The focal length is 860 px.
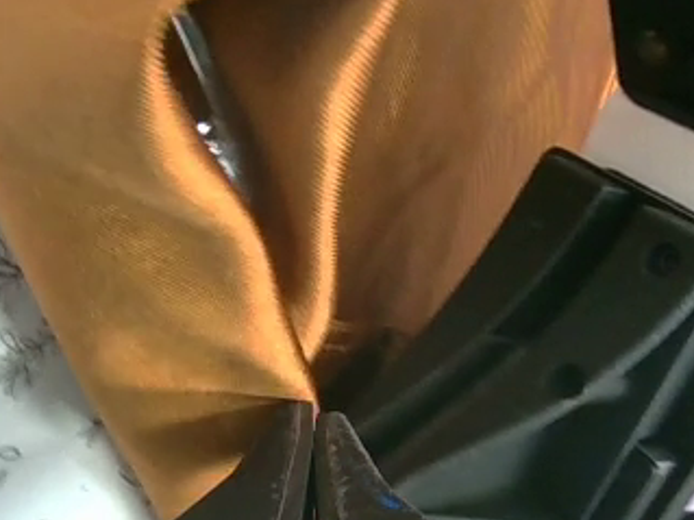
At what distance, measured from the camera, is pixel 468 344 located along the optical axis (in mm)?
196

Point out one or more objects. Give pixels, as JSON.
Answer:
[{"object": "rust-orange woven cloth napkin", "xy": [296, 81]}]

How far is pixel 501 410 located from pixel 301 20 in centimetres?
10.0

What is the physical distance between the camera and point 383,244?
218mm

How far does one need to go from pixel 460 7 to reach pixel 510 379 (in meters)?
0.093

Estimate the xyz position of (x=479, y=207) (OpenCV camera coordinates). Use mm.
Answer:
(39, -15, 256)

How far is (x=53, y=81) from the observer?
92mm

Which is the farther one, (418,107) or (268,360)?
(418,107)

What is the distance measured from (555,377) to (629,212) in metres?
0.045

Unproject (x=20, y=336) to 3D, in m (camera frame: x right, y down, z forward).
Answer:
(-0.050, 0.012, 0.129)

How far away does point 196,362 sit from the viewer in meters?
0.124

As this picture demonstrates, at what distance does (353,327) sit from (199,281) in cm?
10.6

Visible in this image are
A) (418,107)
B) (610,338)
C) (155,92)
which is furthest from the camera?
(418,107)

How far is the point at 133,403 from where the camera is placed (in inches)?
5.19

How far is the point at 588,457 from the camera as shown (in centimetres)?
19.8

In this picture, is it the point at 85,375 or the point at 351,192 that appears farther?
the point at 351,192

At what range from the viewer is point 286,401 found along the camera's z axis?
0.443ft

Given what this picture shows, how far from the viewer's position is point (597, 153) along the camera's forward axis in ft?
0.724
